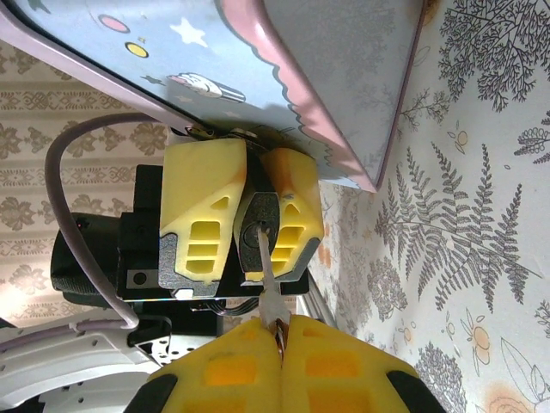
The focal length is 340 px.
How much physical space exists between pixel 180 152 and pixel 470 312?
16.1 cm

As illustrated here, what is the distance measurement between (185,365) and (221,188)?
0.053 m

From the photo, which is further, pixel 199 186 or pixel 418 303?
pixel 418 303

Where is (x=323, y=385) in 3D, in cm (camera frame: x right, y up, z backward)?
(0.8, -3.2, -6.0)

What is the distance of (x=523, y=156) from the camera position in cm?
13.4

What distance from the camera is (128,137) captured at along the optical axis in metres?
0.650

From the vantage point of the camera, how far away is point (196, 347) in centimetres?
26.4

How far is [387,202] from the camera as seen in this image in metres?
0.265

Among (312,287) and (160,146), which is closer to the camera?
(312,287)

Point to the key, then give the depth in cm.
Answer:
[267, 277], 10.1 cm

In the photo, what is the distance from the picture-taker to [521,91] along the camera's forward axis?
0.134 metres

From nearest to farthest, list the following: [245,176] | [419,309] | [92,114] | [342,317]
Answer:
[245,176] < [419,309] < [342,317] < [92,114]

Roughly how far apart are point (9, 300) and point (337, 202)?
72.3cm

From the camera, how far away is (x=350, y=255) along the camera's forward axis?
0.363 meters

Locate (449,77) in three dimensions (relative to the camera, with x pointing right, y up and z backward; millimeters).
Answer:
(93, 69, -179)

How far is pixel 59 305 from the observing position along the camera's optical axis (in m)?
0.707

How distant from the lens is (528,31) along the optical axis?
0.130 metres

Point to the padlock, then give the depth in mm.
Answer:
(257, 222), 111 mm

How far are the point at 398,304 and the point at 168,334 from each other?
177mm
